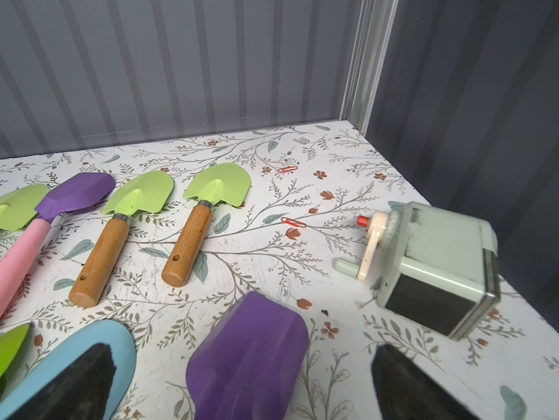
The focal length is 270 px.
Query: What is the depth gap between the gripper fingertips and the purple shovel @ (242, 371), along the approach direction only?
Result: Roughly 4.2 cm
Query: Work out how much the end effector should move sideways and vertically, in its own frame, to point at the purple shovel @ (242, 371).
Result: Left 0.2 cm, down 7.0 cm
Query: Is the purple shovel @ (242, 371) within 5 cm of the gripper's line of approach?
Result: No
